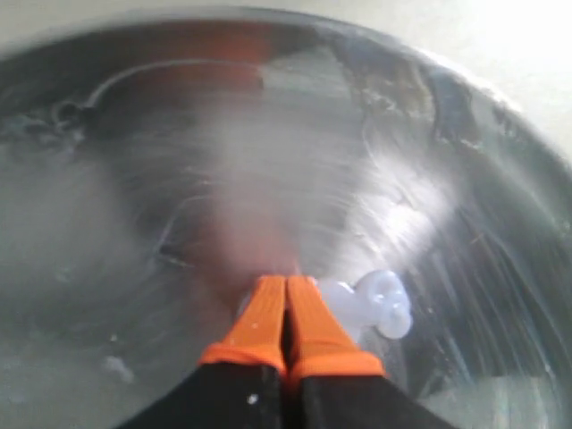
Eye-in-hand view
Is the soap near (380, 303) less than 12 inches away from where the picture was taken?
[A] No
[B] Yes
B
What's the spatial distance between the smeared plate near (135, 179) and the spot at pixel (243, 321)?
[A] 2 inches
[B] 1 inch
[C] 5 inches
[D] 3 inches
A
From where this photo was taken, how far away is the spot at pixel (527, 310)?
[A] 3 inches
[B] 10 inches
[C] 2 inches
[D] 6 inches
D
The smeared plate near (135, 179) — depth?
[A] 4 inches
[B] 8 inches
A
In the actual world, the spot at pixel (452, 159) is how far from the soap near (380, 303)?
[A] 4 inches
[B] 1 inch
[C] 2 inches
C
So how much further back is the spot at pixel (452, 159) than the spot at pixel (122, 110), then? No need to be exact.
1 inch
